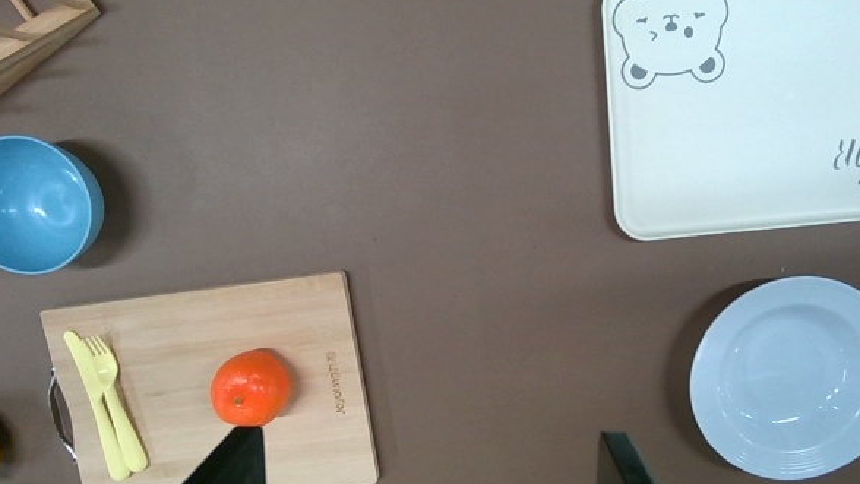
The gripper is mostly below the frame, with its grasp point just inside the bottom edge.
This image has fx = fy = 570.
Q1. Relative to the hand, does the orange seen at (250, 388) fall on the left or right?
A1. Left.

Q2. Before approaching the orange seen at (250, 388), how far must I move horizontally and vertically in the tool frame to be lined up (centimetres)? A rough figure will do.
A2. Left by 20 centimetres, down by 11 centimetres.

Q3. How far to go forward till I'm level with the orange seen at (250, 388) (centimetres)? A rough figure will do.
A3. 38 centimetres.

